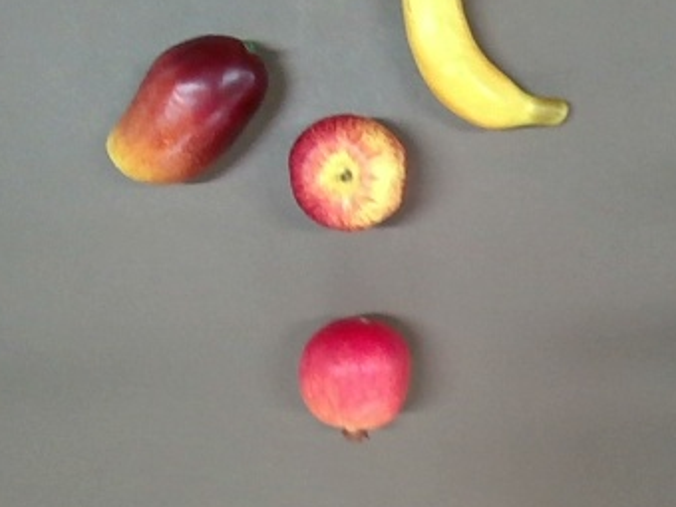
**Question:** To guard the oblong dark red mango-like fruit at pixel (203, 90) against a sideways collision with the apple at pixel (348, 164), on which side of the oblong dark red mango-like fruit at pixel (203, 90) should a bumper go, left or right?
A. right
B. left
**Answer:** A

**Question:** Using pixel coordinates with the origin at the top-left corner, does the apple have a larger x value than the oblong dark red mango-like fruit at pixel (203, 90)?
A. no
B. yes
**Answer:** B

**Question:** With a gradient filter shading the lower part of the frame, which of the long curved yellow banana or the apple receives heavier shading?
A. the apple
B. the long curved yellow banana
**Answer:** A

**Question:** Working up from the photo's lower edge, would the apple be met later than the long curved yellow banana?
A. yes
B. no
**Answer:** B

